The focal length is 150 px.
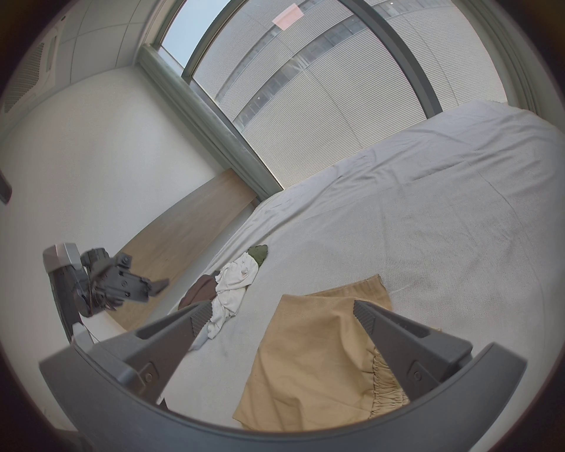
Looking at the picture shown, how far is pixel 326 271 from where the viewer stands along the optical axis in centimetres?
31.7

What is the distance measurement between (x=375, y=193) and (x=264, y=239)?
483mm

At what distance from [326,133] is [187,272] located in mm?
1419

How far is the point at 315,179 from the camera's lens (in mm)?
975

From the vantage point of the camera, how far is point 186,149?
3.906 feet

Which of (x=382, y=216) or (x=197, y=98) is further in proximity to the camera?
(x=197, y=98)

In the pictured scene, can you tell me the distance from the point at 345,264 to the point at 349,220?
15.0 cm

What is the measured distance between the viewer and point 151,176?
92.6 cm

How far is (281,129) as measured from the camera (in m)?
1.145

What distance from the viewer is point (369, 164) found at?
1.962ft

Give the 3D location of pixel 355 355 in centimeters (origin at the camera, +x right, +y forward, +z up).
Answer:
(8.1, 12.6, -14.1)

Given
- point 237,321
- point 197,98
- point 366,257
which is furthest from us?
point 197,98

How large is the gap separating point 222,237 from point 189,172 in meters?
0.649

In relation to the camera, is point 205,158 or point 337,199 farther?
point 205,158

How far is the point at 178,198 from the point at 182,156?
0.422m

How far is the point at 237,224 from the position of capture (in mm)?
1343

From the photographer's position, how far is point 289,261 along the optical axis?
43.6 cm

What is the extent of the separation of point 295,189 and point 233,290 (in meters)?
0.840

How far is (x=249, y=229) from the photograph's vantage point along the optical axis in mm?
1009

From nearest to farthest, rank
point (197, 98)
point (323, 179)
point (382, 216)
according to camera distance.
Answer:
1. point (382, 216)
2. point (323, 179)
3. point (197, 98)

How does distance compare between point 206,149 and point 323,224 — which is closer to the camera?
point 323,224

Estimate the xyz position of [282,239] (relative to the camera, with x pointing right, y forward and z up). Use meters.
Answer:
(0.002, 0.576, -0.050)

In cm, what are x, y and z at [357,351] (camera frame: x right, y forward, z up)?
(8.3, 12.7, -13.7)
